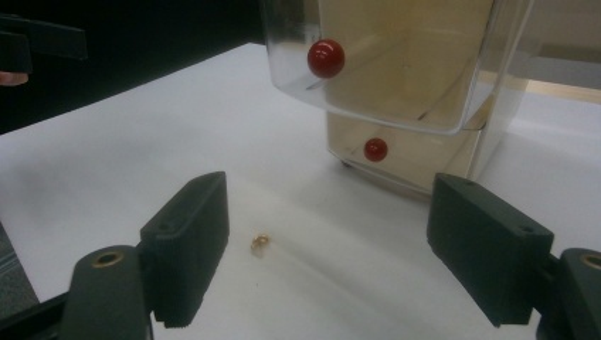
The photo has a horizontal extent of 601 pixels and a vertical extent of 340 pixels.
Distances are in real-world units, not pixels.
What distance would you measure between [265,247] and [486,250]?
18.0 centimetres

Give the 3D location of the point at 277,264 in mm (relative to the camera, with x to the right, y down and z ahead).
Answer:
(-16, 68, 221)

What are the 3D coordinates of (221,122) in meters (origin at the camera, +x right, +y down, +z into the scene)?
(-0.101, -0.061, 0.400)

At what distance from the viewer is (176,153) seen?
0.349 m

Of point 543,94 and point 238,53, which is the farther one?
point 238,53

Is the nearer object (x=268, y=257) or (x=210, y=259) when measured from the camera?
(x=210, y=259)

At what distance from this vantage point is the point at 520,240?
0.065 metres

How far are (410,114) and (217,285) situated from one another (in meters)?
0.165

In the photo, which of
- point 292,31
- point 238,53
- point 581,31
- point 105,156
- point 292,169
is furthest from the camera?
point 581,31

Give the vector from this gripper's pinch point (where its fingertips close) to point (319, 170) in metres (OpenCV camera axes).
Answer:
(0.010, -0.006, 0.191)

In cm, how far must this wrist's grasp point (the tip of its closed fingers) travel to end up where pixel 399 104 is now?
6.3

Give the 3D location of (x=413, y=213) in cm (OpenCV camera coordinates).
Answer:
(9.1, 3.5, 24.8)

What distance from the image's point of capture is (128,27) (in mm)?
753

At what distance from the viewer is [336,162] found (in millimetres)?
311

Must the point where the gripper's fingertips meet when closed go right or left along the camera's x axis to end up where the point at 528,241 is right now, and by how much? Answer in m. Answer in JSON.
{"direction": "right", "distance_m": 0.039}

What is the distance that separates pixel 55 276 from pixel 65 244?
34mm

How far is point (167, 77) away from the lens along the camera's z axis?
55.4 centimetres

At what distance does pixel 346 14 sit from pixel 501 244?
4.30 inches

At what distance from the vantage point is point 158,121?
16.55 inches

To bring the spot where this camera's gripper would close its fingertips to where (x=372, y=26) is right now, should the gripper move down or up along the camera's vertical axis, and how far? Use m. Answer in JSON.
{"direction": "up", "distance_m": 0.068}

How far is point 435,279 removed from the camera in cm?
20.1

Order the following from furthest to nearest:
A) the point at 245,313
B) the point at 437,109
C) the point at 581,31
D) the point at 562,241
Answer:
the point at 581,31 → the point at 562,241 → the point at 245,313 → the point at 437,109

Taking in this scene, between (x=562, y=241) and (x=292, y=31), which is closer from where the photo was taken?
(x=292, y=31)

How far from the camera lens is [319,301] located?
19.6cm

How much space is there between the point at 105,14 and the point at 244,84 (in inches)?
18.72

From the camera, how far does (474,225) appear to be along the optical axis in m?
0.077

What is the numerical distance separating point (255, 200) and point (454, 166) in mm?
162
